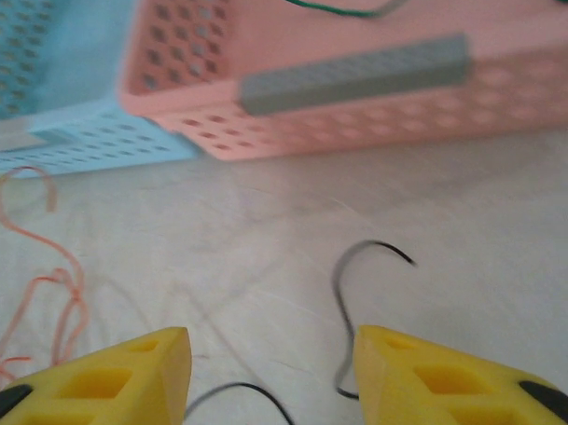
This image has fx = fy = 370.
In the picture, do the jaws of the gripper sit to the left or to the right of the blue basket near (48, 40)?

Right.

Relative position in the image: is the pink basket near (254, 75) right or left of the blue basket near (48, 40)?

Right.

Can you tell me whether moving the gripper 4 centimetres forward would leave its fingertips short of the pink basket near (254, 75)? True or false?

True.

